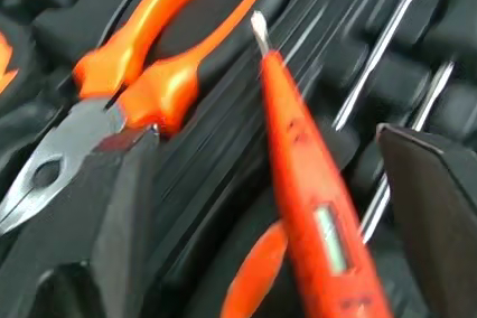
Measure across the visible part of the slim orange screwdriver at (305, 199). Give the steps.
Actual size ≈ 1.8 cm
Edges: (279, 208), (345, 187)
Size in the image = √((345 − 279)² + (208 − 187)²) = 69 px
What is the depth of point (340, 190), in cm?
11.0
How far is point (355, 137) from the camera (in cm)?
13.6
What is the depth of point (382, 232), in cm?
11.9
